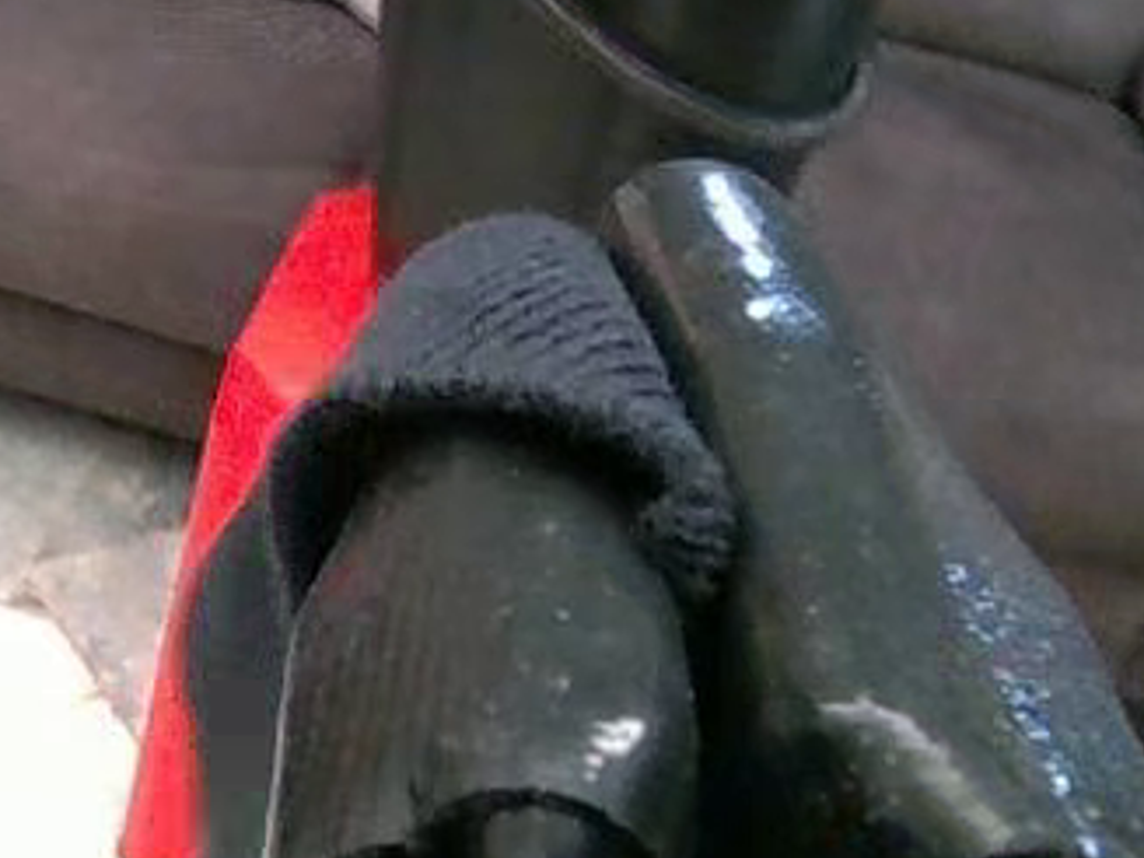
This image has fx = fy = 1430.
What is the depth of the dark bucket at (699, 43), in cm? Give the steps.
Physical size: about 26.1 cm
Endpoints: (384, 60), (873, 34)
Apparent size = sqrt((873 - 384)^2 + (60 - 34)^2) = 490 px
Distance from the camera = focal length * physical size / apparent size = 1430 * 26.1 / 490 = 76.2 cm
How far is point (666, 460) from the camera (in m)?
0.061
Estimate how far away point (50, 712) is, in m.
1.132
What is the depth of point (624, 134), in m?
0.713
